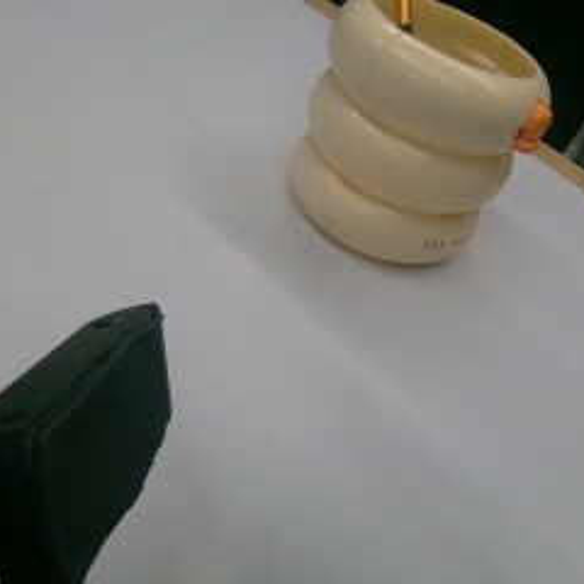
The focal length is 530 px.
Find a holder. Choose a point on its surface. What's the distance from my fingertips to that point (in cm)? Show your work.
Where the fingertips would meet: pixel (393, 322), depth ~ 11.2 cm
Holder: pixel (417, 135), depth ~ 21.3 cm
Forward = object depth - fingertip depth = 21.3 - 11.2 = 10.1 cm
Right of the fingertips ~ 1.8 cm
Down from the fingertips ~ -7.0 cm
Total distance = sqrt(forward**2 + right**2 + down**2) = sqrt(10.1**2 + 1.8**2 + (-7.0)**2) = 12.4 cm
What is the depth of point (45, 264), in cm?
19.5
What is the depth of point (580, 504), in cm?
20.4
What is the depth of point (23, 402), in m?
0.06
